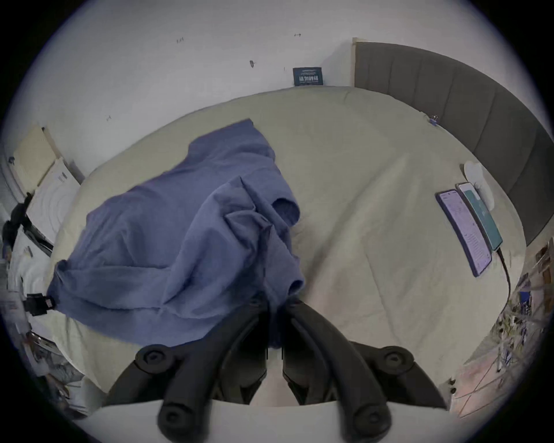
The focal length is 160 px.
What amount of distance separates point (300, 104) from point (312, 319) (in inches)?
23.80

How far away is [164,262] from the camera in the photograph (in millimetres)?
189

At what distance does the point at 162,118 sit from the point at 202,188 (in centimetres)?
91.0

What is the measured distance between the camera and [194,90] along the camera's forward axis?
640 mm

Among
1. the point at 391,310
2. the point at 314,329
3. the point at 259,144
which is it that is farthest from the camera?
the point at 259,144

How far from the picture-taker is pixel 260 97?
61.2 cm

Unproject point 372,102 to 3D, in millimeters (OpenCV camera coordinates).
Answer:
(347, -435, 426)

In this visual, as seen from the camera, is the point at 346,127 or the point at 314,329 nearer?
the point at 314,329

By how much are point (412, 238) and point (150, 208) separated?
16.74 inches

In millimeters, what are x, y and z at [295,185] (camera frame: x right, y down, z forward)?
(27, -54, 239)

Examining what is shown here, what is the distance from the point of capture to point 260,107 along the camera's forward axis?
1.651 feet

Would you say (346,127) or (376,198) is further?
(346,127)

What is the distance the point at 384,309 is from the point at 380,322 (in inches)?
0.57

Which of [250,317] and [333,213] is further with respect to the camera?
[333,213]

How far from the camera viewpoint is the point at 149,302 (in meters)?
0.16

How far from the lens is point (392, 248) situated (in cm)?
16.7

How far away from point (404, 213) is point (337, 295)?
152mm

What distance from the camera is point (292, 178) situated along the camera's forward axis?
0.25 meters

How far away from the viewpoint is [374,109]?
386 mm

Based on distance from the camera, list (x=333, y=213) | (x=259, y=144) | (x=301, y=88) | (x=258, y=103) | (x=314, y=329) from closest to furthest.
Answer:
1. (x=314, y=329)
2. (x=333, y=213)
3. (x=259, y=144)
4. (x=258, y=103)
5. (x=301, y=88)

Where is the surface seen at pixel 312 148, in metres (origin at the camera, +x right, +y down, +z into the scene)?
(0.068, -0.141, 0.288)

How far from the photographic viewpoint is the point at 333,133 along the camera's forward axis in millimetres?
312

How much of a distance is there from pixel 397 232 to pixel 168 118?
45.50 inches
